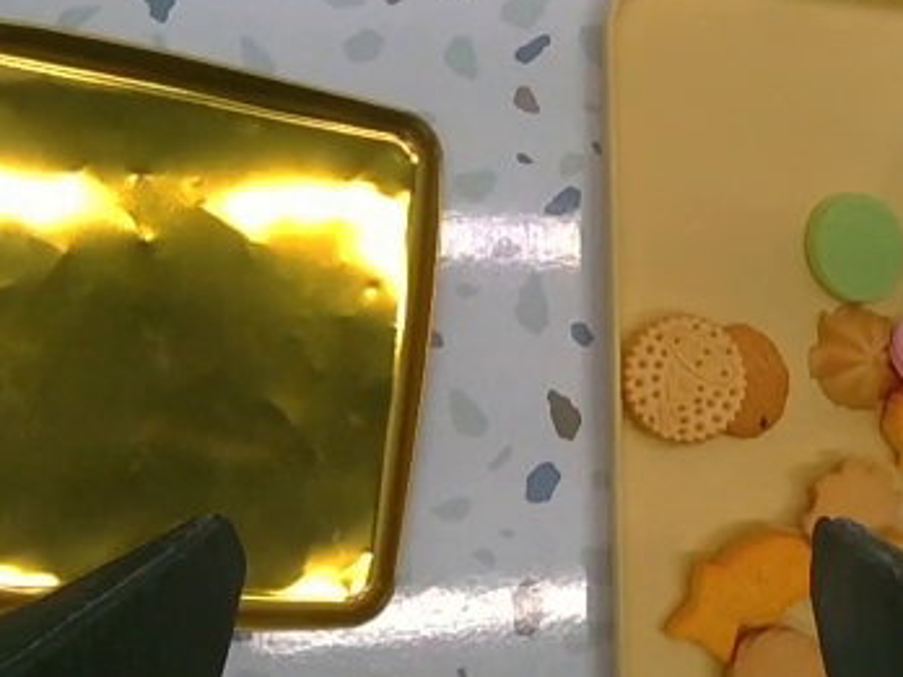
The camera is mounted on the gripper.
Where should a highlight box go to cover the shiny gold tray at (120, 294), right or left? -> left
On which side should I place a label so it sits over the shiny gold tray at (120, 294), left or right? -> left
